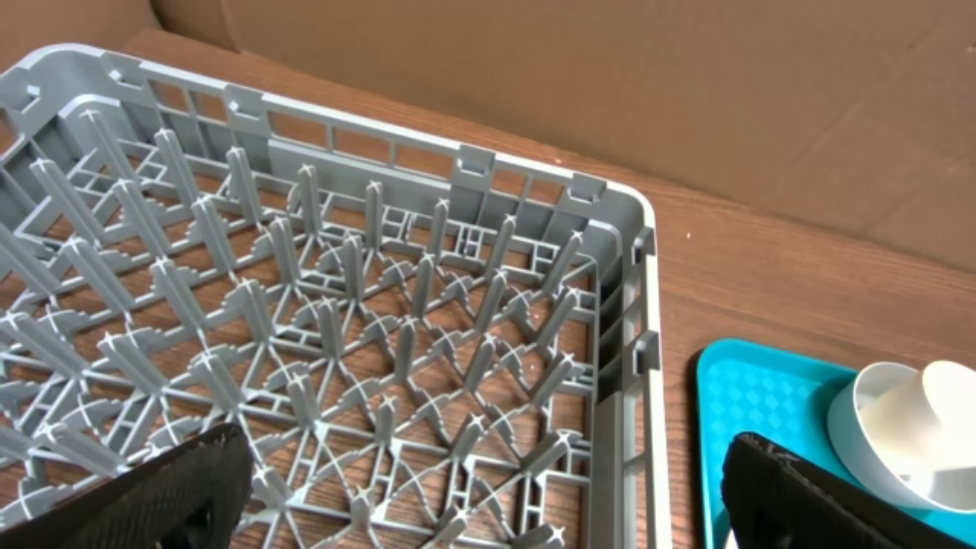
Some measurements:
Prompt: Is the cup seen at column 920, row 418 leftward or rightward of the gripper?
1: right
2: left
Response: 1: right

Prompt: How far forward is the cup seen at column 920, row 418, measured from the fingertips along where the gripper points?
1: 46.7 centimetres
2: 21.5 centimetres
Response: 2: 21.5 centimetres

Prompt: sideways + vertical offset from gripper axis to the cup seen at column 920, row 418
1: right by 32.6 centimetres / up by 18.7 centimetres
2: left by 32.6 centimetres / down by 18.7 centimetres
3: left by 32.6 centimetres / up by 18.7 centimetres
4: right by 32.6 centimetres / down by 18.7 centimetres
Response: 4: right by 32.6 centimetres / down by 18.7 centimetres

